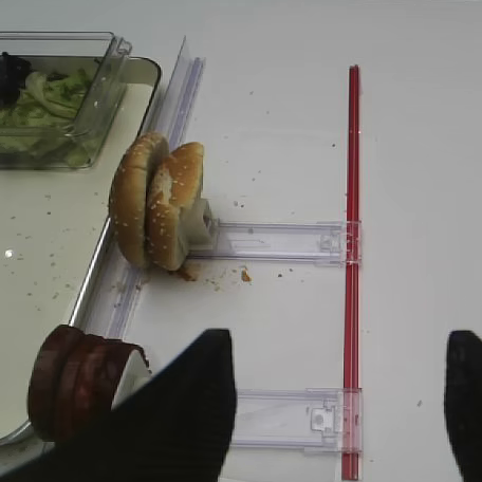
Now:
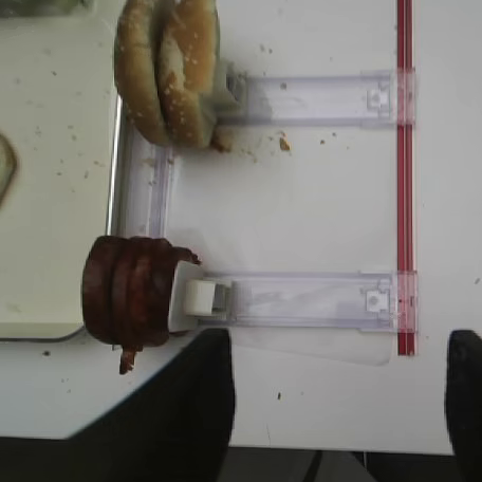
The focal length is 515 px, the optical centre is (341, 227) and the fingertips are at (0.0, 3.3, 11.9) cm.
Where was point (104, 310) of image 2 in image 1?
[49, 396]
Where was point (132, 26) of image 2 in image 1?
[135, 154]
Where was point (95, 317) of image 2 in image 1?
[38, 398]
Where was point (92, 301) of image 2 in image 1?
[39, 382]
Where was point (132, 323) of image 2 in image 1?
[73, 412]
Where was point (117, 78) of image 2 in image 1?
[112, 196]
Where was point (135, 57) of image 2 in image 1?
[133, 175]
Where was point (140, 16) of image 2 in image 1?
[143, 148]
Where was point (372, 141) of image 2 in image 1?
[324, 276]
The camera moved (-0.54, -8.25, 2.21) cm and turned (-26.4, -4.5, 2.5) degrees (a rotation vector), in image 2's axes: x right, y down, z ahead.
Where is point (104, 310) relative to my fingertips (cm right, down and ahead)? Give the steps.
Same point in image 1: (49, 396)
Lens distortion: small
Corrected for the turn = (49, 396) rotated by (26.4, 4.5, -2.5) degrees = (114, 161)
Parallax in y = 161 - 310 = -149 px
Pixels from centre = 161 - 227 = -66 px
Depth = (focal length * move down - pixels from centre * move ahead) / parallax = (515 * (-8.25) - (-66) * 2.21) / (-149) = (-4248.75 - (-145.86)) / (-149) = -4102.89 / (-149) = 27.5 cm
Right of the camera: about -12.5 cm
Down from the camera: about 4.4 cm
Offset = (right, down, depth) - fingertips = (-12.5, 4.4, 27.5) - (0.0, 3.3, 11.9) = (-12.5, 1.1, 15.6) cm
Between the fingers? no
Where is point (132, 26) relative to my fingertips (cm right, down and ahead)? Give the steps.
Same point in image 1: (135, 154)
Lens distortion: small
Corrected for the turn = (135, 154) rotated by (26.4, 4.5, -2.5) degrees = (138, -108)
Parallax in y = -108 - 26 = -134 px
Pixels from centre = -108 - 227 = -335 px
Depth = (focal length * move down - pixels from centre * move ahead) / parallax = (515 * (-8.25) - (-335) * 2.21) / (-134) = (-4248.75 - (-740.35)) / (-134) = -3508.4 / (-134) = 26.2 cm
Right of the camera: about -10.5 cm
Down from the camera: about -10.1 cm
Offset = (right, down, depth) - fingertips = (-10.5, -10.1, 26.2) - (0.0, 3.3, 11.9) = (-10.5, -13.4, 14.3) cm
Between the fingers? no
